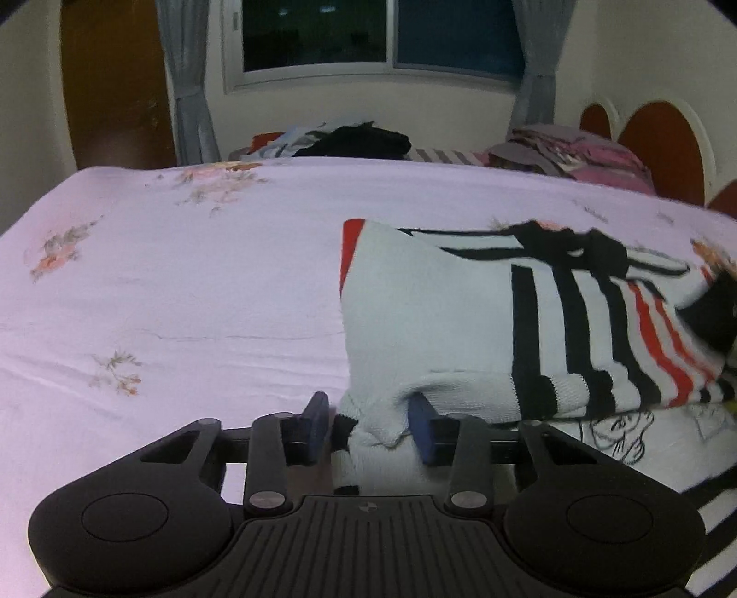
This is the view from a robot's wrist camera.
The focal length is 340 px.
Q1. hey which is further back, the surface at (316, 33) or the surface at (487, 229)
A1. The surface at (316, 33).

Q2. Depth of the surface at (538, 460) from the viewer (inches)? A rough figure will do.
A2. 3 in.

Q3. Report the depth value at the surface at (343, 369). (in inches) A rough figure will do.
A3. 7 in.

